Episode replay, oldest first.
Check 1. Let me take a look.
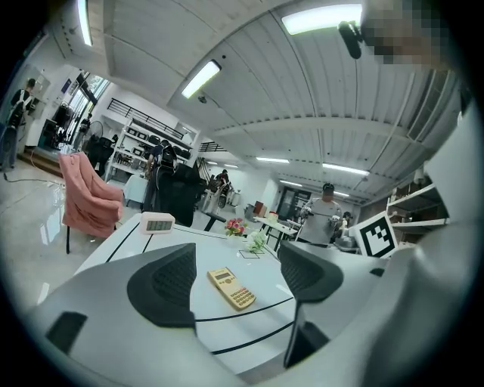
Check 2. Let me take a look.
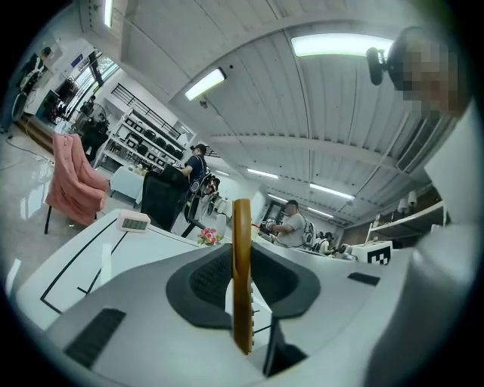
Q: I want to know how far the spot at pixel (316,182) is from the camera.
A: It's about 3.4 m away.
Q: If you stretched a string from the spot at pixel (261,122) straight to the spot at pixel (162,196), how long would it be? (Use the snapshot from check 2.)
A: About 2.4 m apart.
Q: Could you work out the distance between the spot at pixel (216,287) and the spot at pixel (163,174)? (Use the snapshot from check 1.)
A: That's roughly 1.0 m.
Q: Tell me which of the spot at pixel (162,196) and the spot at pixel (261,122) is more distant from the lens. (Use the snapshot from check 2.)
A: The spot at pixel (261,122) is farther.
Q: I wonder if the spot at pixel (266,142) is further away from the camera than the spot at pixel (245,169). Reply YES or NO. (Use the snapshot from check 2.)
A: NO
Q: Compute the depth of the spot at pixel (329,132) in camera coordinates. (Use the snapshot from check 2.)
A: The camera is 1.6 m from the spot at pixel (329,132).
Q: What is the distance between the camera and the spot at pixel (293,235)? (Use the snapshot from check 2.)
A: Around 1.5 m.
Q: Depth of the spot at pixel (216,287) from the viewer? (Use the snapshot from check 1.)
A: Maybe 0.3 m.
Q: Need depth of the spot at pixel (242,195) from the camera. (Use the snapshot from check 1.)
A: Roughly 5.2 m.
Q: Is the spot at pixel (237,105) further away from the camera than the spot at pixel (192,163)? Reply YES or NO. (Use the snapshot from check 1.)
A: NO
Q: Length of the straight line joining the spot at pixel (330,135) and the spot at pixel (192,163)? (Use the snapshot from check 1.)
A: Somewhere around 3.9 m.
